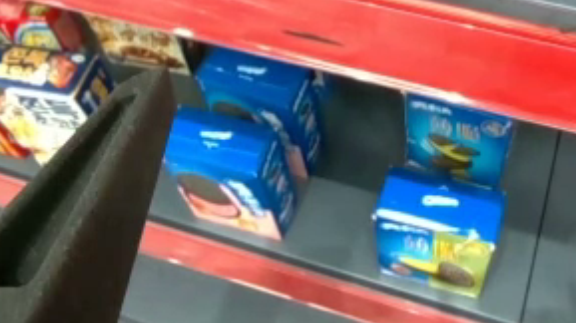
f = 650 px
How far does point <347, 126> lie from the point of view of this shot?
The distance from the camera to point <347, 126> is 0.714 metres.
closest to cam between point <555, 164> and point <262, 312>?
For point <555, 164> versus point <262, 312>, closer to the camera is point <555, 164>.
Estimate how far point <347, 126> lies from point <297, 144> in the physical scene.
The 3D distance between point <297, 144> and point <347, 126> comes to 0.102 metres.
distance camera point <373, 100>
From where the picture was taken, point <373, 100> is about 0.720 metres away.
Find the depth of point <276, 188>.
From the viewpoint of this photo, point <276, 188> is 0.609 metres away.
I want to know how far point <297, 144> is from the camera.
Seen from the camera, point <297, 144> lies at a depth of 0.631 metres.
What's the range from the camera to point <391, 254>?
Point <391, 254> sits 0.576 metres from the camera.
